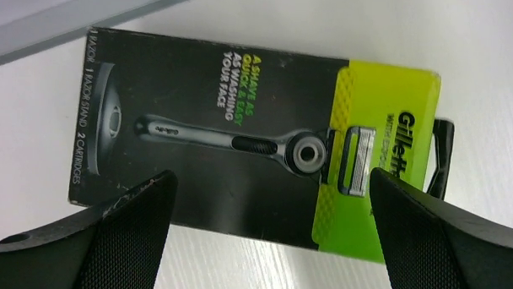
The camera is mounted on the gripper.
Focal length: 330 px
The box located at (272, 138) lies roughly 0.023m from the fingertips.
